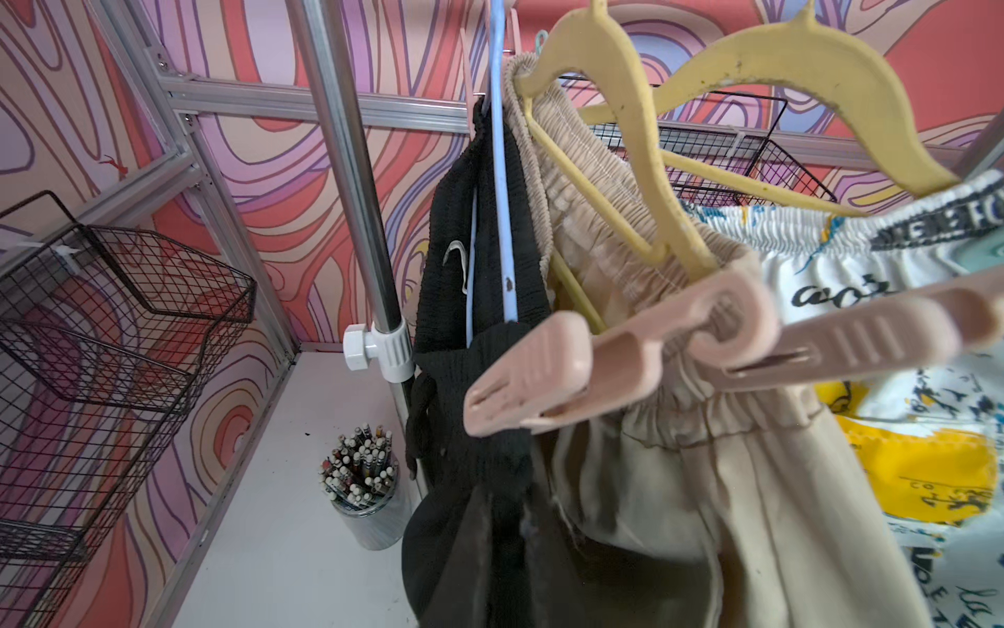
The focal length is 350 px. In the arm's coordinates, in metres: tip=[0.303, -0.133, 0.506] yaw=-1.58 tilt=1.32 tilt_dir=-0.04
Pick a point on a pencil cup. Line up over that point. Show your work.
Pencil cup: at (363, 489)
Spot straight below the gripper: below the picture
Offset right in the picture ~ -0.123 m
Offset up in the picture ~ 0.134 m
Picture right, in the arm's axes = (cos(yaw), sin(yaw)) = (cos(-1.58), sin(-1.58)) = (-0.009, -1.000)
Picture up, in the arm's axes = (-sin(yaw), cos(yaw)) = (1.000, -0.009)
Move = offset right * picture right + offset up * picture up = -0.123 * (-0.009, -1.000) + 0.134 * (1.000, -0.009) = (0.135, 0.122) m
New position = tip + move = (0.303, -0.133) + (0.135, 0.122) = (0.438, -0.011) m
Distance to move = sqrt(0.135**2 + 0.122**2) = 0.182 m
Already lined up (within 0.02 m)? 0.182 >= 0.02, so no
